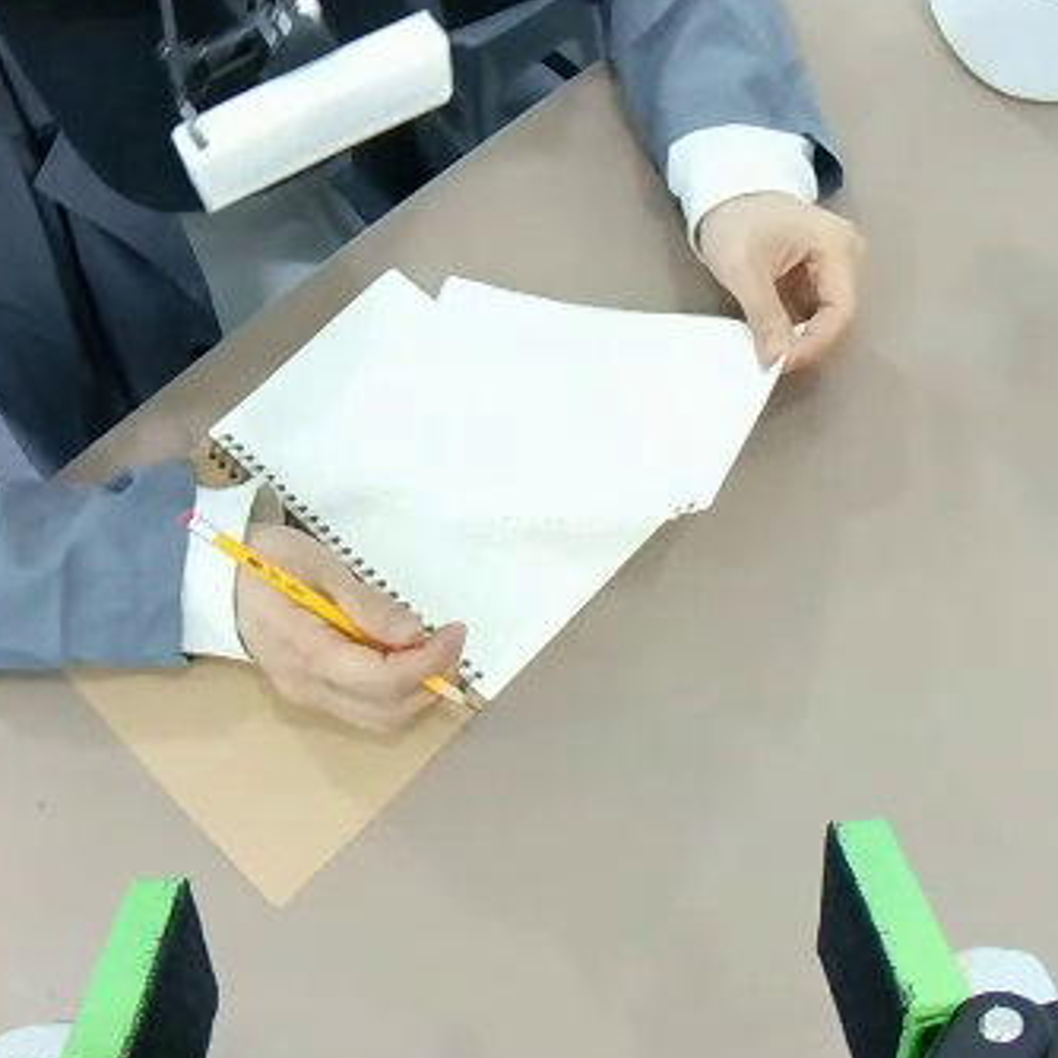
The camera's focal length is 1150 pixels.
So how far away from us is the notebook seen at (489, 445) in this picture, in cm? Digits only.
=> 59.1
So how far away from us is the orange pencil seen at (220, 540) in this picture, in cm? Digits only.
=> 53.2
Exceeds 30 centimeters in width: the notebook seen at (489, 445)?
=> no
